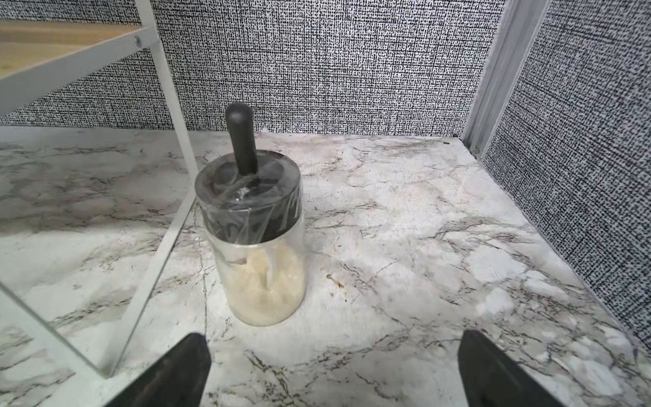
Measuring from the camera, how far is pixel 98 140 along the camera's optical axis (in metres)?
0.420

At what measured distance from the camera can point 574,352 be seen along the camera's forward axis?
0.646 ft

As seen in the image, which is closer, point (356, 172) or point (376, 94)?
point (356, 172)

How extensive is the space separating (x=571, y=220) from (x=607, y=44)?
194 millimetres

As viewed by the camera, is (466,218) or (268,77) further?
(268,77)

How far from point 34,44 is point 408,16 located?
424mm

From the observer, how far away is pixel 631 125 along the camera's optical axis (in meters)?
0.267

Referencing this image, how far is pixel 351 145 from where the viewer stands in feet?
1.416

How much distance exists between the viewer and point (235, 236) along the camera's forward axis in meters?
0.150

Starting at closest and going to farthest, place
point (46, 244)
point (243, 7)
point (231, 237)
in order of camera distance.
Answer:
1. point (231, 237)
2. point (46, 244)
3. point (243, 7)

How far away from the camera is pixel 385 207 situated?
0.318m

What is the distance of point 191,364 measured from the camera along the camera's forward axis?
0.291 ft

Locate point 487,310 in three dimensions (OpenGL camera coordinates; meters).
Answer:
(0.138, -0.085, -0.221)

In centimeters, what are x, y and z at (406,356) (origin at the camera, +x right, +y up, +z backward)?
(6.0, -10.5, -19.3)

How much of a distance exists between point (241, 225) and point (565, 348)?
255 millimetres

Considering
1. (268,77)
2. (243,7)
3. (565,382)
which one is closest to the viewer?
(565,382)

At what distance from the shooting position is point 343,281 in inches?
9.41

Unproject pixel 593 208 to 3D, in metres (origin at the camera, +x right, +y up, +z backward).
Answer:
(0.322, -0.005, -0.305)

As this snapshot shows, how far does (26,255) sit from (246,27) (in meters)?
0.370

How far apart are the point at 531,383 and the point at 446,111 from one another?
49.0 centimetres

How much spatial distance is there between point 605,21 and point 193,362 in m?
0.481

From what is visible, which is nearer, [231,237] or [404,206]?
[231,237]

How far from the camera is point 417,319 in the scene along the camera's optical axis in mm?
214
